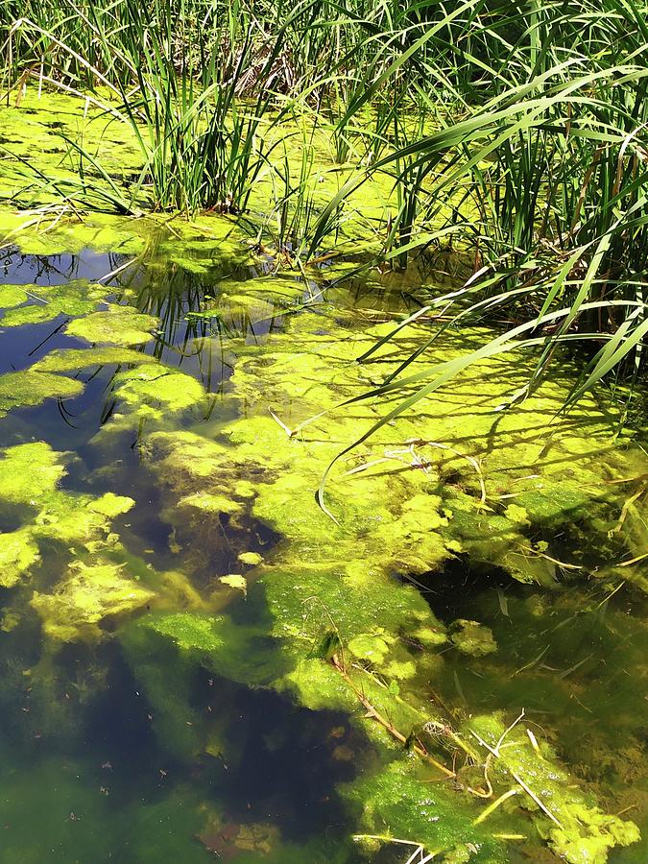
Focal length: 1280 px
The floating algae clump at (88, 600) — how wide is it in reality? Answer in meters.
0.25 m
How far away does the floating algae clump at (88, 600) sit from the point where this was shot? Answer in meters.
3.14 m
